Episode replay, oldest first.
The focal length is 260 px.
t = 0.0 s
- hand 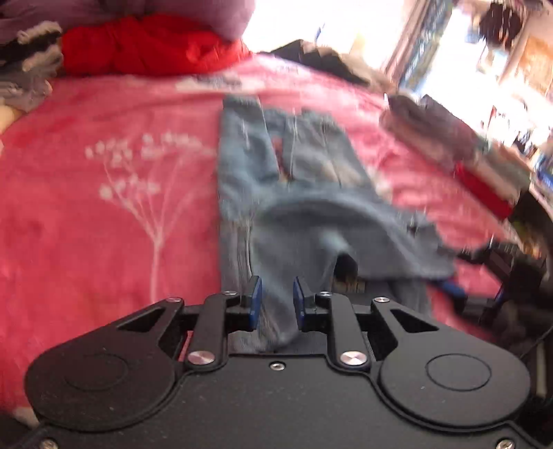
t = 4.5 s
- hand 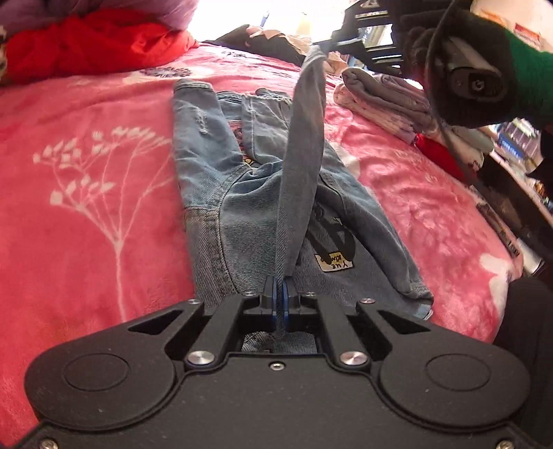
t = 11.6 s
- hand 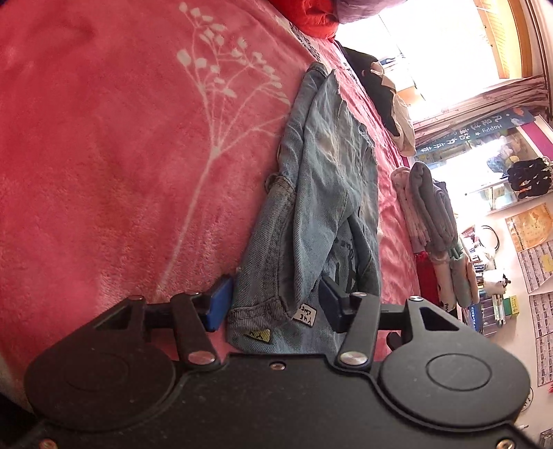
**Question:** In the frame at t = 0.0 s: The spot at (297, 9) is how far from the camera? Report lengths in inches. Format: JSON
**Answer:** {"estimate_in": 94.5}

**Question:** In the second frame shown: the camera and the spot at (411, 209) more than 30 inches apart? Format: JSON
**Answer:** {"estimate": false}

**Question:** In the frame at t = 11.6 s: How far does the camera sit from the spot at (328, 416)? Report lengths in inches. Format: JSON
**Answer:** {"estimate_in": 1.6}

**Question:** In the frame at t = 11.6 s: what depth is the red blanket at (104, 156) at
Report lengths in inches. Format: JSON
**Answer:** {"estimate_in": 3.8}

